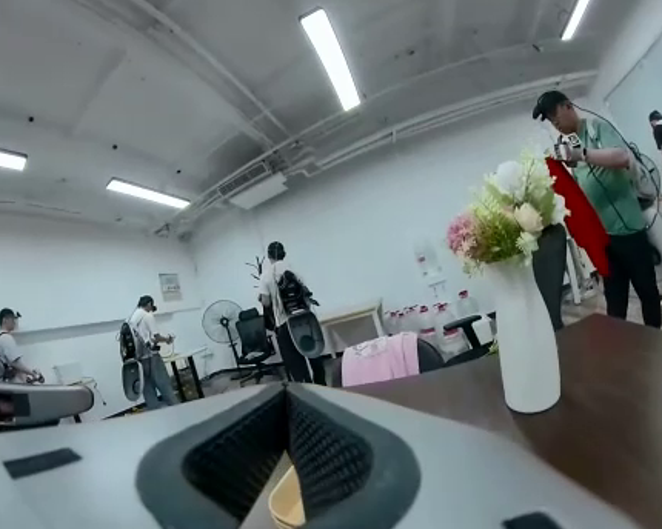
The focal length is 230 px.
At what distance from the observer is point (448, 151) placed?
3022 millimetres

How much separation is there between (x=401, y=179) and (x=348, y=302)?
6.228 feet

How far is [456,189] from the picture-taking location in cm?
296.7

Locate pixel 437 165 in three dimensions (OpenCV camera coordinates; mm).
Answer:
(1517, -1367, 3060)

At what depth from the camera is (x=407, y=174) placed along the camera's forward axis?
10.450 feet

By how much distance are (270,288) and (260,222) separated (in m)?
1.994

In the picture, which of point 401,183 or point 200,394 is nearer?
point 200,394

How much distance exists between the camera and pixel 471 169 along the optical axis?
2.916 meters

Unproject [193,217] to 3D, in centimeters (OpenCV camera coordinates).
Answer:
(-235.2, -83.2, 353.0)

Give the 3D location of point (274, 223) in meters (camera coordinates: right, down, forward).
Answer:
(-0.932, -0.691, 3.792)

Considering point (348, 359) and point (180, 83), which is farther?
point (180, 83)

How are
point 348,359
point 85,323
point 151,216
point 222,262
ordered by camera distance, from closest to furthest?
point 348,359 → point 85,323 → point 151,216 → point 222,262

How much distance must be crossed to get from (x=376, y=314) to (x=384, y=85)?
10.505 ft

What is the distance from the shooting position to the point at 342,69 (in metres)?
1.718

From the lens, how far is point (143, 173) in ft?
8.175

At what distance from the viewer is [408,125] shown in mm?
2686

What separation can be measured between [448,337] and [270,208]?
325.1 centimetres

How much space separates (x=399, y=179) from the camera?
3215mm

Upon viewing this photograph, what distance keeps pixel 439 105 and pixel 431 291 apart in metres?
2.619

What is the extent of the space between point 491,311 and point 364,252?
181.9cm

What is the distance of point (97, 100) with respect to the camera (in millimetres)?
1300

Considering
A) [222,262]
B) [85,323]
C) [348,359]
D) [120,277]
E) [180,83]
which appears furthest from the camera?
[222,262]

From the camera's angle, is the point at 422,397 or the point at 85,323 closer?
the point at 422,397
